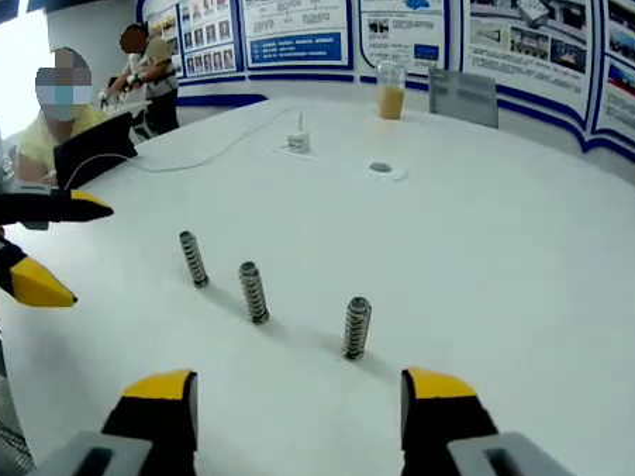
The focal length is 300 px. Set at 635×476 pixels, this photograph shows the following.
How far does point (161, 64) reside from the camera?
182.0 centimetres

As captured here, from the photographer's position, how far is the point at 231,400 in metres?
0.177

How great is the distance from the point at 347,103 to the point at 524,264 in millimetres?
905

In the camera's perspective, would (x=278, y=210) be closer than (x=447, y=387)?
No

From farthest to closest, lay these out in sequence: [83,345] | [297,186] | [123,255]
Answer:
[297,186], [123,255], [83,345]

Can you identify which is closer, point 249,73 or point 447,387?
point 447,387

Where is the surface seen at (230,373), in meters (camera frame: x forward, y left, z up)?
(0.195, 0.063, -0.100)

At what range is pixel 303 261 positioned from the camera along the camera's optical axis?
11.85 inches

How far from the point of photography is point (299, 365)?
0.666ft

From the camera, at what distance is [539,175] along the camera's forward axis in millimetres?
505

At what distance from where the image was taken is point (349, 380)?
0.192 metres

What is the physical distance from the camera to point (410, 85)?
6.226 ft

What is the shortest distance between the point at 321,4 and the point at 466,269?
2460 millimetres

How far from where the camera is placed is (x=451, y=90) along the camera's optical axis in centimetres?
140.0

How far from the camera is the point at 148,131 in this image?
6.727ft

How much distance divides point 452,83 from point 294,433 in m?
1.761

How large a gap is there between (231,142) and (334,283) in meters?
0.499

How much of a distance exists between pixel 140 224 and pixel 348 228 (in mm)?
289

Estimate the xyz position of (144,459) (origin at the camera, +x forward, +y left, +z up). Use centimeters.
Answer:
(4.6, 3.9, -5.2)

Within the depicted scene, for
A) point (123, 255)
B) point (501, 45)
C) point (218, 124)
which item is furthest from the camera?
point (501, 45)

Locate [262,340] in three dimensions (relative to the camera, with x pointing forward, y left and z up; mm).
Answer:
(222, 43, -81)

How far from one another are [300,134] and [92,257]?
412 millimetres

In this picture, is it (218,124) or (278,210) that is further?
(218,124)
